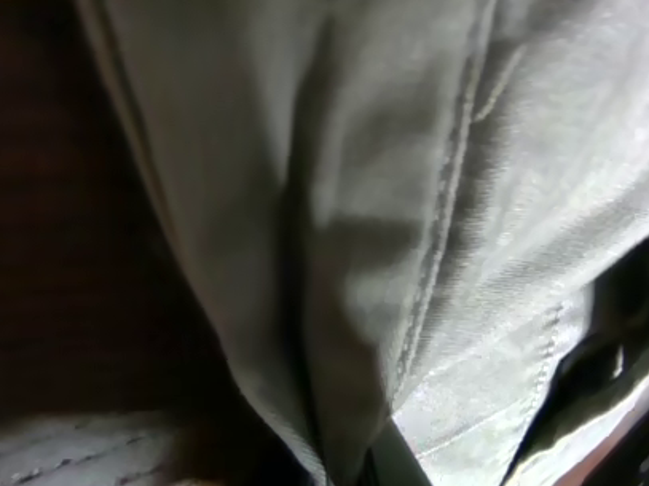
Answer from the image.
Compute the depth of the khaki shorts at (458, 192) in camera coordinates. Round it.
9 centimetres.

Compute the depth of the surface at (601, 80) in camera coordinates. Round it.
11 centimetres.

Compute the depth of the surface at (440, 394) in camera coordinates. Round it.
13 centimetres.

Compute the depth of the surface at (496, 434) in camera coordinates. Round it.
15 centimetres.

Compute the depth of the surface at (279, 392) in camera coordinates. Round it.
8 centimetres.

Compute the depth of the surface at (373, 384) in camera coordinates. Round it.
9 centimetres.

